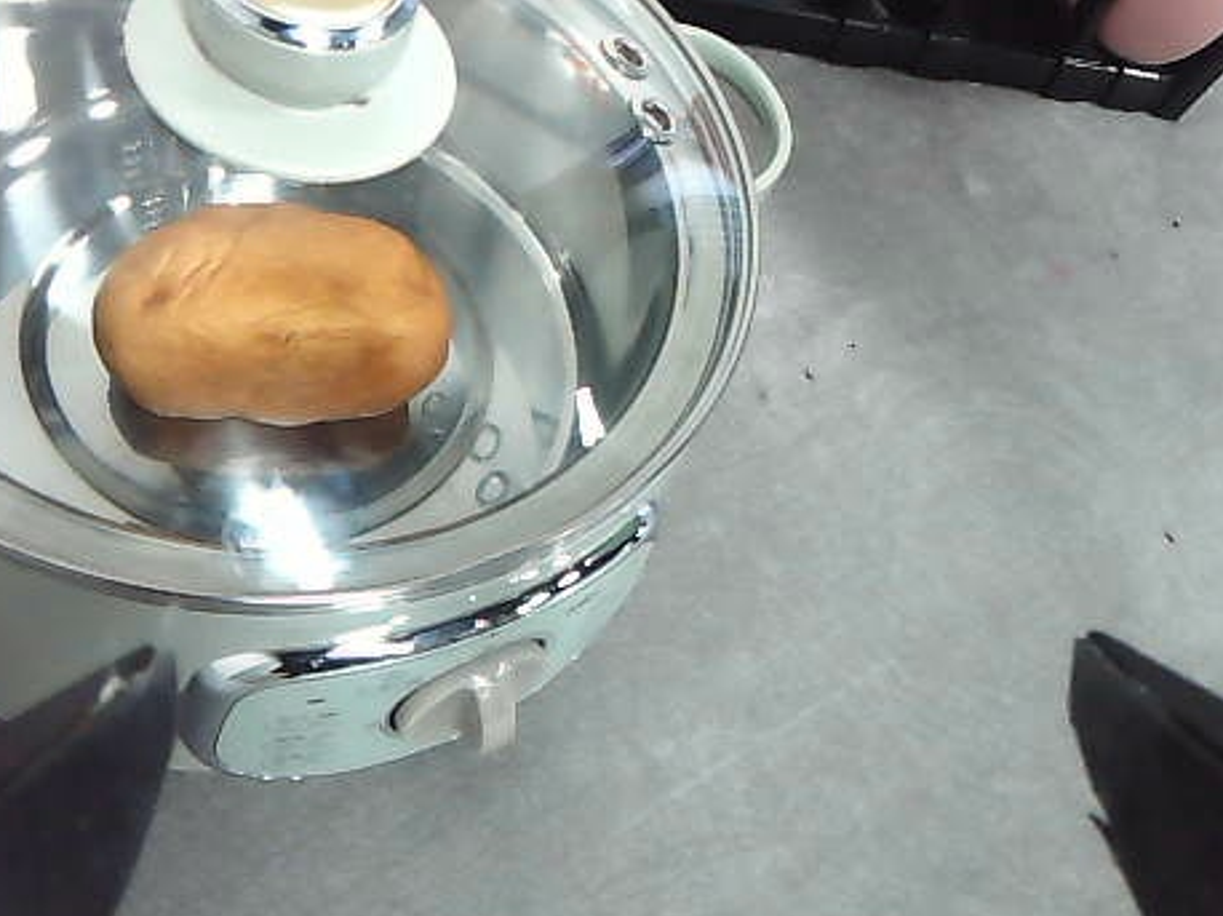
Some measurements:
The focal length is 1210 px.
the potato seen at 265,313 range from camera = 316 mm
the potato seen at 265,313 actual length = 92 mm
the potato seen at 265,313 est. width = 60 mm
